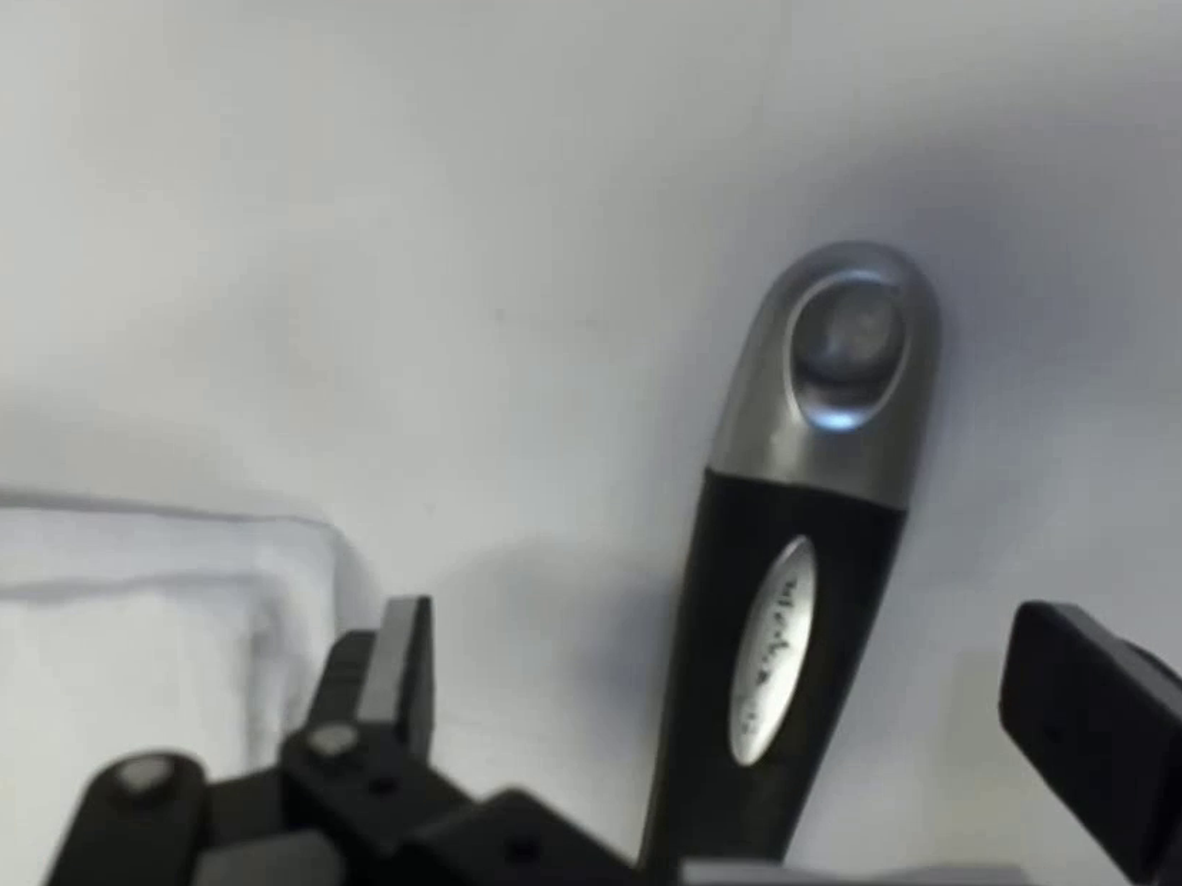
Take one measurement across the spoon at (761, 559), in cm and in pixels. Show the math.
True size ≈ 3.0 cm
Opposite edges: (691, 544), (885, 587)
Size in the image = √((885 − 691)² + (587 − 544)²) = 199 px
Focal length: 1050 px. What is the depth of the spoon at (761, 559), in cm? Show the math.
Distance from the camera = focal length × true size / size in the image = 1050 × 3.0 / 199 = 15.8 cm
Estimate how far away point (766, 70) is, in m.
0.142
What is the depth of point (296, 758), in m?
0.113
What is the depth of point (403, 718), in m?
0.125
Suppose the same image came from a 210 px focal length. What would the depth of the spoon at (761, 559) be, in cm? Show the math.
Distance from the camera = focal length × true size / size in the image = 210 × 3.0 / 199 = 3.2 cm
